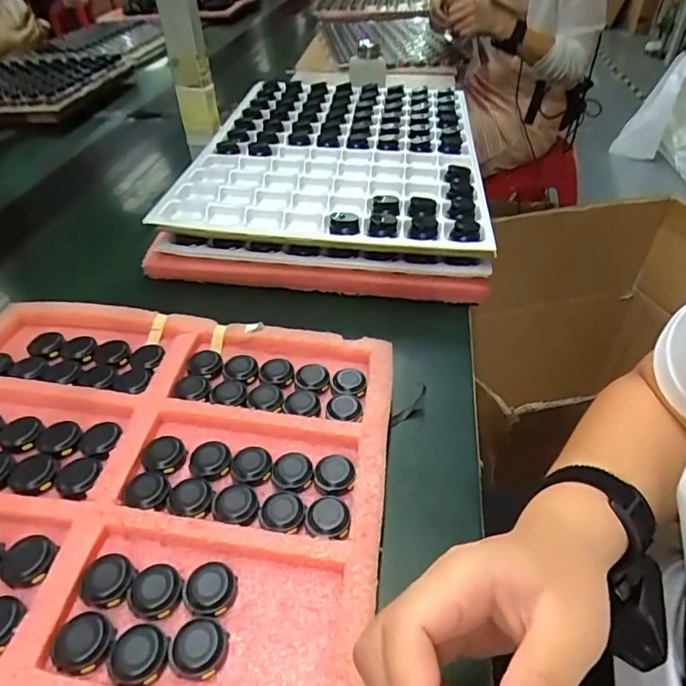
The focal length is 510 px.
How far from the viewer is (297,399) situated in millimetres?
415

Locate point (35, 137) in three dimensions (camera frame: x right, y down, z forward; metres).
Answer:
(-0.621, -0.414, 1.027)

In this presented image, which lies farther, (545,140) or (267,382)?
(545,140)

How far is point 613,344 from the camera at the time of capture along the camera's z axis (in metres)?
1.092

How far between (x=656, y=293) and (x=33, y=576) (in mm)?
1096

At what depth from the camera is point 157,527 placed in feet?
1.091

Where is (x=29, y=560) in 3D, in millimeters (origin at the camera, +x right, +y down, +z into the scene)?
(-195, 135, 315)

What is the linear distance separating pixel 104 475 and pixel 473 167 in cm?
52.4

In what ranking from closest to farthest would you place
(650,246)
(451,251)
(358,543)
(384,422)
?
(358,543), (384,422), (451,251), (650,246)

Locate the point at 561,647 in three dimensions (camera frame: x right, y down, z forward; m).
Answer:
(0.082, 0.114, 0.189)

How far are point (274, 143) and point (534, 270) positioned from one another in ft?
1.763

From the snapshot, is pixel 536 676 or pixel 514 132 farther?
pixel 514 132

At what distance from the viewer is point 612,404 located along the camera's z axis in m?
0.369

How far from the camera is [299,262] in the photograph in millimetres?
536

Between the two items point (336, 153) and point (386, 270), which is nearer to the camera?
point (386, 270)

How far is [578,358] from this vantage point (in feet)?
3.589

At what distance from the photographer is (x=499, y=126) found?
130.6 cm

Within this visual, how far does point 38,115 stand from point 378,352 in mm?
908

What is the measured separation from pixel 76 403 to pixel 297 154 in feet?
1.384

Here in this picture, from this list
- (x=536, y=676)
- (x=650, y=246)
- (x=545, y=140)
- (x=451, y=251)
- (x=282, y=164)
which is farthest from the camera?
(x=545, y=140)

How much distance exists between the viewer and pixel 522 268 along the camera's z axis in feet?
3.055

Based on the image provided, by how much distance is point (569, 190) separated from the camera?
1462 mm

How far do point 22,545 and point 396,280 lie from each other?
15.16 inches
